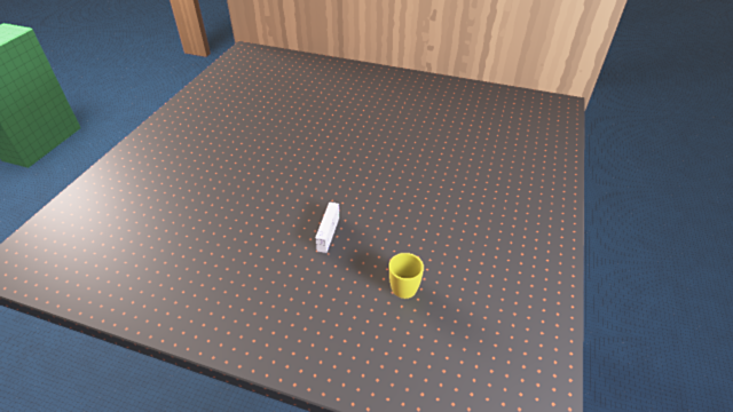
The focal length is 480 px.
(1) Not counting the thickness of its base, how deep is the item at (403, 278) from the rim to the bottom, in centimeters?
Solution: 4.6
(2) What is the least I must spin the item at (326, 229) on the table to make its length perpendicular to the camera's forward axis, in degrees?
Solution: 78
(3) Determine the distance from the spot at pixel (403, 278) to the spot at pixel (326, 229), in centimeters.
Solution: 15.5
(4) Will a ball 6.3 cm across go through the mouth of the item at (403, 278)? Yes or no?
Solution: No.
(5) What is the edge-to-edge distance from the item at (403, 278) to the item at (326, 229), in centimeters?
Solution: 11.1
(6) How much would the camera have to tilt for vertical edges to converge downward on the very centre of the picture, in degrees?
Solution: 46
